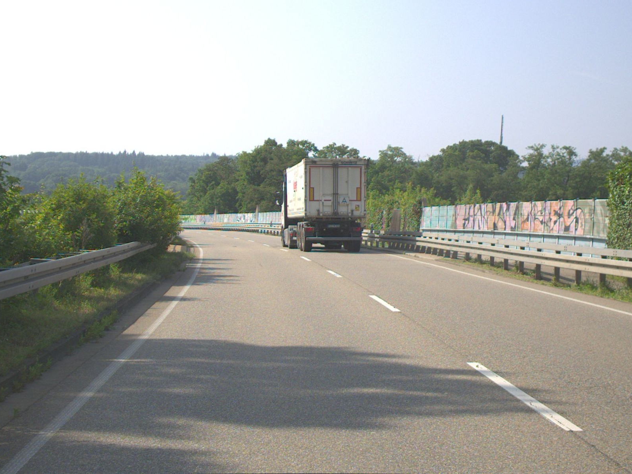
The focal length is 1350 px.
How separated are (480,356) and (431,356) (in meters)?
0.54

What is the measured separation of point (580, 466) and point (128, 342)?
29.3 feet

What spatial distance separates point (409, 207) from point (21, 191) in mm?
62930

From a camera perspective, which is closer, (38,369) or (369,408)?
(369,408)

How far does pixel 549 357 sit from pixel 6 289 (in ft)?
19.6

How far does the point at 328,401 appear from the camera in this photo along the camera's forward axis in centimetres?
1126

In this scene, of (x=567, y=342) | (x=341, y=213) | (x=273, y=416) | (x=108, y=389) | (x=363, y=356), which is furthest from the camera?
(x=341, y=213)

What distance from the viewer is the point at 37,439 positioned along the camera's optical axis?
9.26 m

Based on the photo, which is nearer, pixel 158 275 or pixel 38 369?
pixel 38 369

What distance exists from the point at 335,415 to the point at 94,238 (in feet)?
50.6

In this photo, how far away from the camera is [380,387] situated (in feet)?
40.4

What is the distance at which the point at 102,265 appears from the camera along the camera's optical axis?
2128cm

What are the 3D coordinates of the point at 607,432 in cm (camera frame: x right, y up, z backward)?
(212, -141, -989)

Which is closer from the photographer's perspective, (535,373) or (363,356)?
(535,373)

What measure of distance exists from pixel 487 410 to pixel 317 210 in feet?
148

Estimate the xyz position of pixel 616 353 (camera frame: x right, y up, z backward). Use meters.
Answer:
(3.47, -1.34, -15.68)

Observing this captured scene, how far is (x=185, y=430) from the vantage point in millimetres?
9811

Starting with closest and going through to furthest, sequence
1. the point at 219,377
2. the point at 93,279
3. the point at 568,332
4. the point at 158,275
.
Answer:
the point at 219,377
the point at 568,332
the point at 93,279
the point at 158,275

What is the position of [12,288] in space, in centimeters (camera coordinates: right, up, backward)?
(-320, -54, -1423)

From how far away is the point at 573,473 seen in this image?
8.20 metres

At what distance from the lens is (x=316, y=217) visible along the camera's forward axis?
55134 mm

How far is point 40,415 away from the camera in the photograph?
10.4m

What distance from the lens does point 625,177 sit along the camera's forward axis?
37471mm
